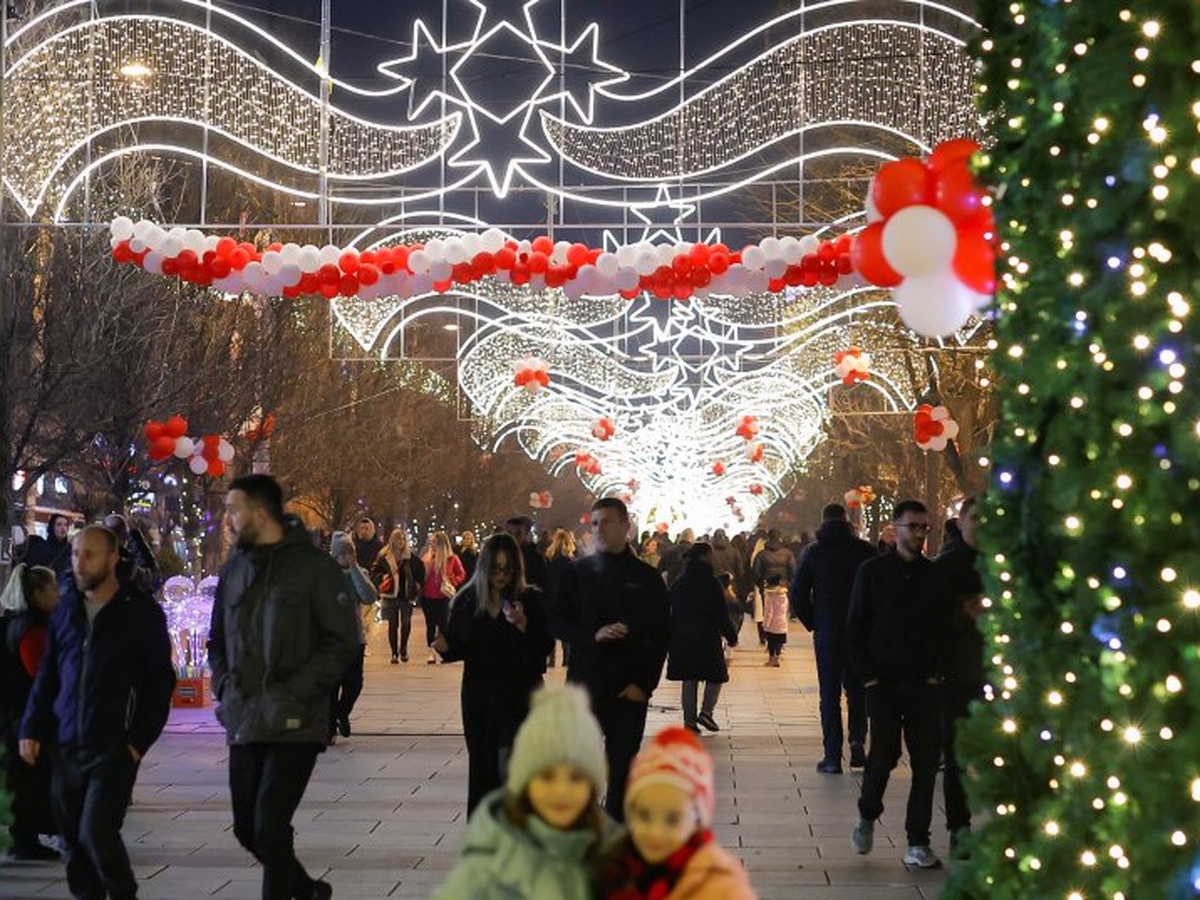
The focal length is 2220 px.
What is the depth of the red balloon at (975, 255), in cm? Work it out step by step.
Edge pixels: (984, 228), (976, 293)
Actual span ≈ 33.7 cm
Span in the image = sqrt((984 - 976)^2 + (293 - 228)^2) = 65 px
Depth = focal length * actual span / span in the image = 2220 * 33.7 / 65 = 1151.0 cm
